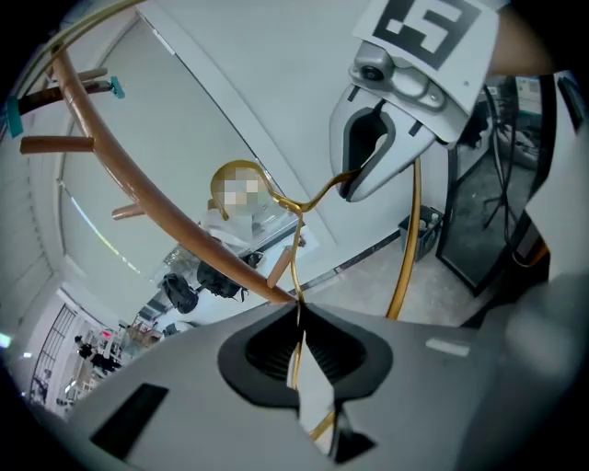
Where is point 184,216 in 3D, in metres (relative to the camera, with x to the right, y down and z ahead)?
(-0.132, -0.021, 0.138)

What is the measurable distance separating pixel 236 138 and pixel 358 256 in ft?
3.70

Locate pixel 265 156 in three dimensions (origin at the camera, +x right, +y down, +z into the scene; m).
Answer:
(-0.131, -0.337, 0.547)

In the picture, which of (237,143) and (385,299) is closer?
(237,143)

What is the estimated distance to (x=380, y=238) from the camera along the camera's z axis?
3.134ft

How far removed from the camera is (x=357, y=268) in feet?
3.35

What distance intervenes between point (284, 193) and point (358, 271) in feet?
2.63

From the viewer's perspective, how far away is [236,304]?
1114mm

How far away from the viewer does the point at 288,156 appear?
0.57 m

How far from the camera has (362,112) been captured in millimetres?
92

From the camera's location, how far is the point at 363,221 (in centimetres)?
83.5

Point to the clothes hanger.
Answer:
[299, 228]

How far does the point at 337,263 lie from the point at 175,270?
5.403 feet

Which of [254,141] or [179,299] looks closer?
[254,141]

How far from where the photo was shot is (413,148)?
77 millimetres

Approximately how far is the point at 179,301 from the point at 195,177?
1.22 m

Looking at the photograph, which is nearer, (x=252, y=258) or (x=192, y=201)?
(x=192, y=201)

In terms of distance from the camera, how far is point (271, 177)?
0.60m
